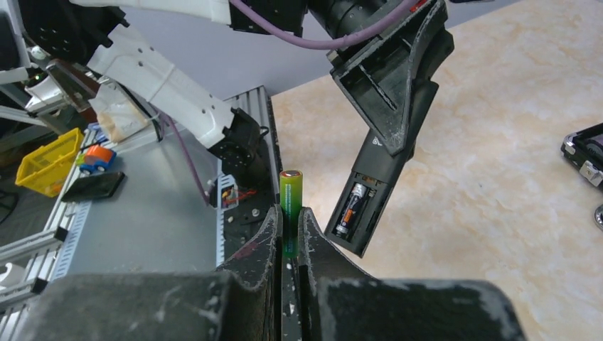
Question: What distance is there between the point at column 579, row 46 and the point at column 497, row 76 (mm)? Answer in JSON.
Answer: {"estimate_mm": 150}

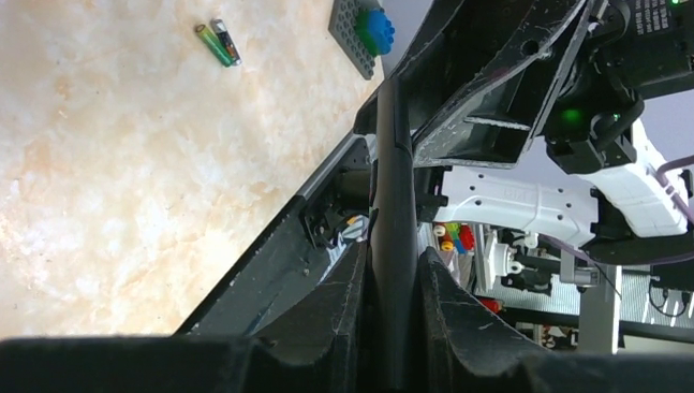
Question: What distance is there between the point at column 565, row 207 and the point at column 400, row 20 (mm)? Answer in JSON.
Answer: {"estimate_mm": 439}

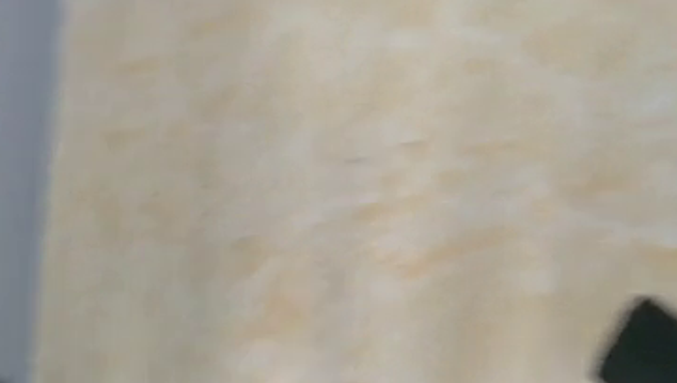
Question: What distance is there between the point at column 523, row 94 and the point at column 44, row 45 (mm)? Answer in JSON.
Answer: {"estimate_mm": 583}

